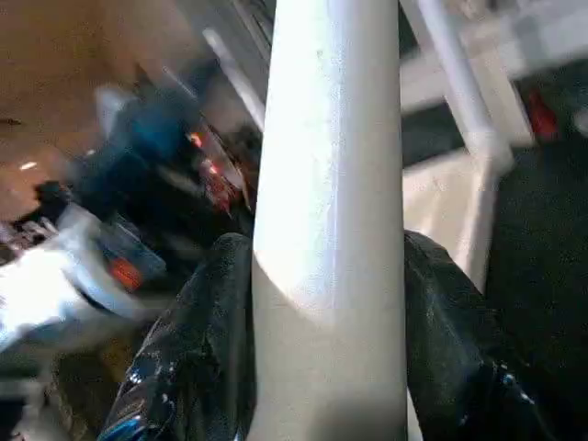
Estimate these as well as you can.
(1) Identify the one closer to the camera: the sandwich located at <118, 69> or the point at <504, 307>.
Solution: Not found.
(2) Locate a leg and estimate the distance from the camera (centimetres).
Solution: <332, 183>, 8.4cm
